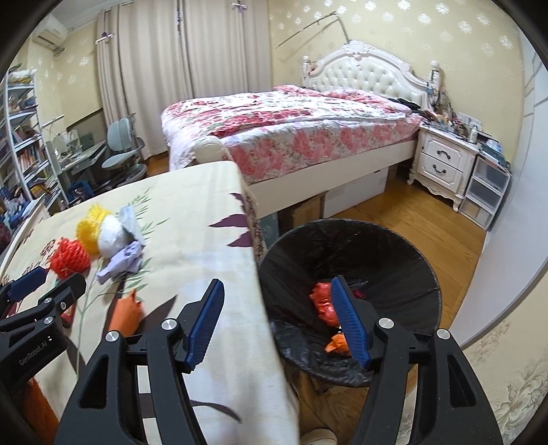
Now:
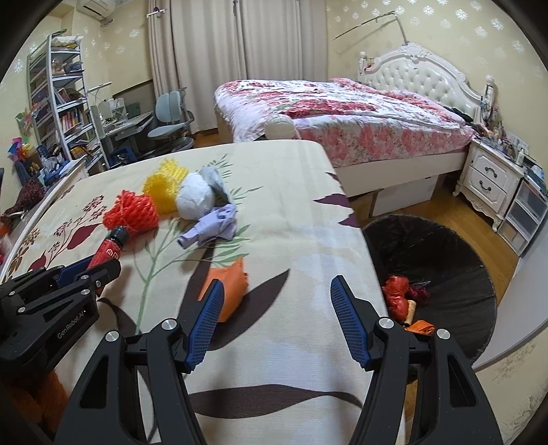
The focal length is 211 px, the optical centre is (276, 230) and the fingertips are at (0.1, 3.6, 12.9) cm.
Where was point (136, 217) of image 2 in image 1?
[70, 260]
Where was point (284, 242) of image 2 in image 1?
[176, 271]
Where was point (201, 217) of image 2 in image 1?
[114, 256]
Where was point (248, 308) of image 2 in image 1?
[144, 331]
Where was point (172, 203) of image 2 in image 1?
[96, 245]
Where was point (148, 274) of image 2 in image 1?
[83, 307]
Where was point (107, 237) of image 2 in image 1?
[56, 279]
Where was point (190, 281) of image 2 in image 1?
[108, 310]
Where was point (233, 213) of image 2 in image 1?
[137, 249]
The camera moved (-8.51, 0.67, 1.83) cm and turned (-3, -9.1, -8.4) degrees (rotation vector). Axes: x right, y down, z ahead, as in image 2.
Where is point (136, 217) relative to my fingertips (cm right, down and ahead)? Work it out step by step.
Same point in image 1: (70, 260)
Lens distortion: too large to triangulate
Depth by eye ≈ 18.8 cm
Right of the camera ≈ -15.0 cm
Down from the camera ≈ -1.4 cm
Offset = (right, down, depth) − fingertips = (-15.0, -1.4, 18.8) − (0.1, 3.6, 12.9) = (-15.1, -5.0, 5.9) cm
Is that point where the fingertips would close? no
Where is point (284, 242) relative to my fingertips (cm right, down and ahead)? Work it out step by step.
Same point in image 1: (176, 271)
Lens distortion: too large to triangulate
Depth by eye ≈ 20.1 cm
Right of the camera = (x − centre x) × depth ÷ focal length = (284 − 276) × 20.1 ÷ 211 = 0.8 cm
Down from the camera = (y − centre y) × depth ÷ focal length = (242 − 230) × 20.1 ÷ 211 = 1.1 cm
Offset = (right, down, depth) − fingertips = (0.8, 1.1, 20.1) − (0.1, 3.6, 12.9) = (0.7, -2.5, 7.2) cm
Is that point where the fingertips would close? no
